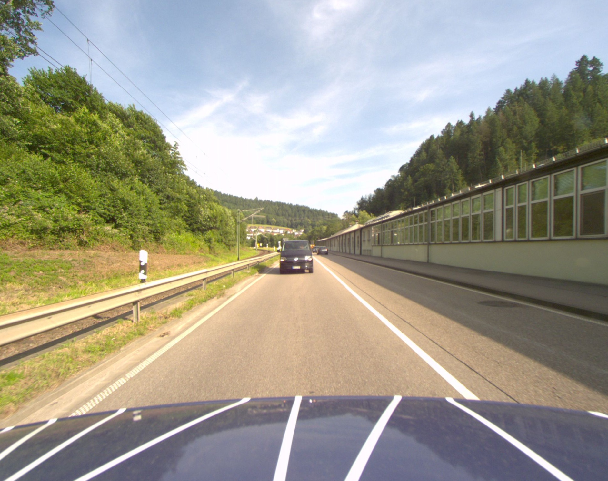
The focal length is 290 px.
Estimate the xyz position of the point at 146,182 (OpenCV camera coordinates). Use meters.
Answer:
(-17.50, -6.41, 32.51)

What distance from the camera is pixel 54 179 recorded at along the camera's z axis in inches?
760

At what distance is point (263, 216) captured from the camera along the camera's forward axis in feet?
147

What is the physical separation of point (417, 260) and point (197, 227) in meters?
47.2

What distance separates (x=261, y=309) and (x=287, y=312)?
2.52 feet

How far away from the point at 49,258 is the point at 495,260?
22211 mm

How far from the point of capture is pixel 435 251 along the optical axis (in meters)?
19.9

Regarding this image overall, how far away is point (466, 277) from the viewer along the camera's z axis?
12.9m

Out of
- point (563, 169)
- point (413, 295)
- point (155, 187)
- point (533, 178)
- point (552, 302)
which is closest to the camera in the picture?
point (552, 302)

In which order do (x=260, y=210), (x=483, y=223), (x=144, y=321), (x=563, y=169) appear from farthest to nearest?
(x=260, y=210) → (x=483, y=223) → (x=563, y=169) → (x=144, y=321)

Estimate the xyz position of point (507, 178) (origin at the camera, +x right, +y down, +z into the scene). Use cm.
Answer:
(867, -262, 1279)

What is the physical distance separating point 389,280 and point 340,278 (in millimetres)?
2536

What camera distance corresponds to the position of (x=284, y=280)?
14.2 metres

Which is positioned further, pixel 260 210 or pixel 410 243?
pixel 260 210

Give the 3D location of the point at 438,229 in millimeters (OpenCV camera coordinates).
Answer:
(8832, -700, 19602)

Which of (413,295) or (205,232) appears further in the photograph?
(205,232)

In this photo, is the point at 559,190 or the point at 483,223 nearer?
the point at 559,190

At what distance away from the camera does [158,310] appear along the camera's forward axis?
7.20 meters

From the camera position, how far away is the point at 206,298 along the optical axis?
866 cm

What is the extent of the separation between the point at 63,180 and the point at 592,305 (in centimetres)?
2751

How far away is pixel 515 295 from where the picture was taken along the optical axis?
841cm

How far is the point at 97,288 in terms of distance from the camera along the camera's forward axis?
46.7ft

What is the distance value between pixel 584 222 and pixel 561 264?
1.61m
